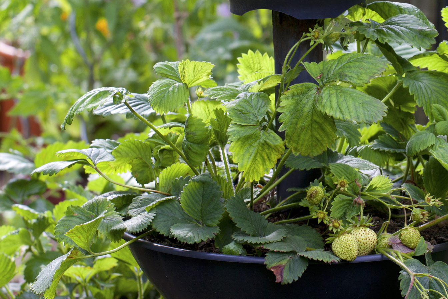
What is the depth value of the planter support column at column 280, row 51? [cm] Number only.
125.7

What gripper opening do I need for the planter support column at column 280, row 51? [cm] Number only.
5.2

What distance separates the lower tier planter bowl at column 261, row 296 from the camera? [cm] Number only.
113.0

